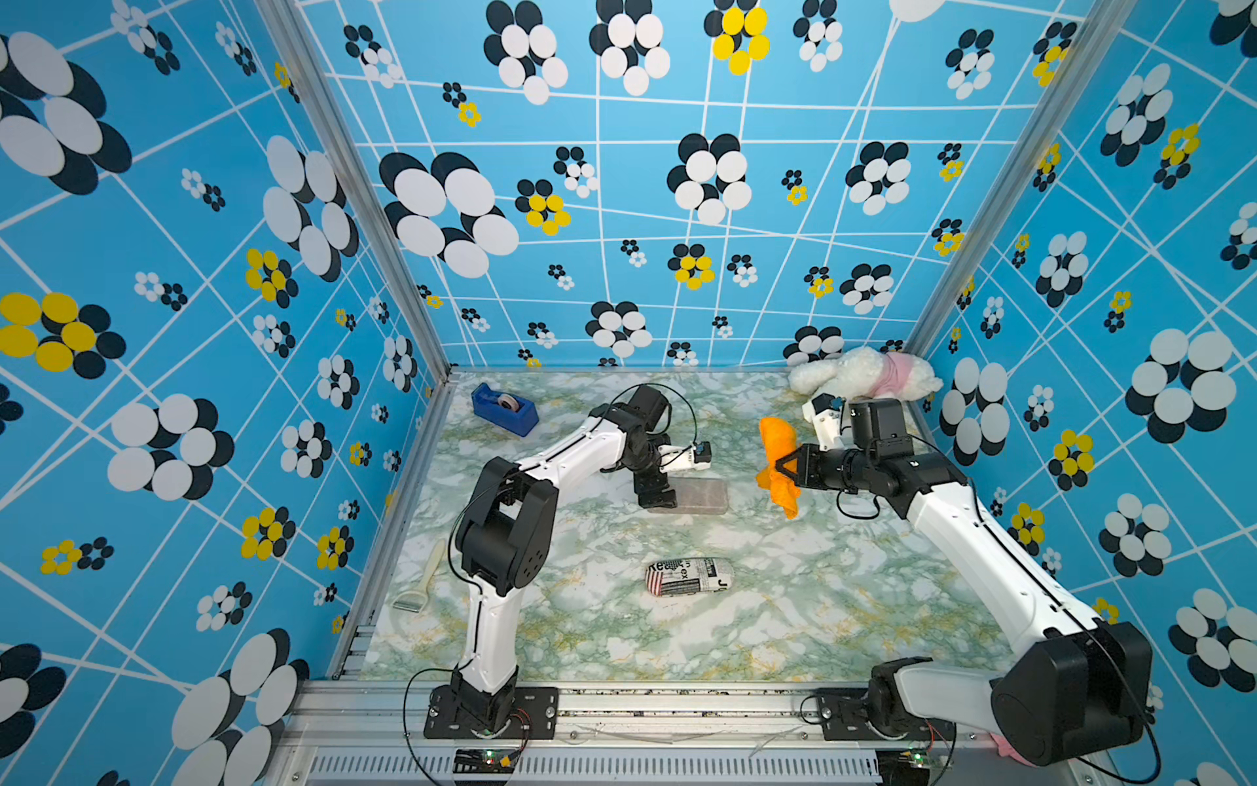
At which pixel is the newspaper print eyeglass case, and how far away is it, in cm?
(673, 576), 86.0 cm
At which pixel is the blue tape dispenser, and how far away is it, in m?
(518, 416), 1.058 m
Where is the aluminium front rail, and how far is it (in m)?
(359, 735), 0.739 m
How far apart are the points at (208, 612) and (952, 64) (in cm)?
133.6
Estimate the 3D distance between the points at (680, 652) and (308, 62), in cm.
110.2
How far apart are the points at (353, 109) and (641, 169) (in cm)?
49.4
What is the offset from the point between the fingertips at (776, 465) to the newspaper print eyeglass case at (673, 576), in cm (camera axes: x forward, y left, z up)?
4.2, 17.3, -20.2
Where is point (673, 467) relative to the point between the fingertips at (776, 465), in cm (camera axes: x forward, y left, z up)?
1.2, 17.5, -0.5
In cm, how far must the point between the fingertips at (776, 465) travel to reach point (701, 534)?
22.6
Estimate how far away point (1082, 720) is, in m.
0.40
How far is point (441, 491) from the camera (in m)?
1.01
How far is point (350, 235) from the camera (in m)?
0.90
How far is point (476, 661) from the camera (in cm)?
61.7
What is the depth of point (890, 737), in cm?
71.7
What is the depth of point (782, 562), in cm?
90.9
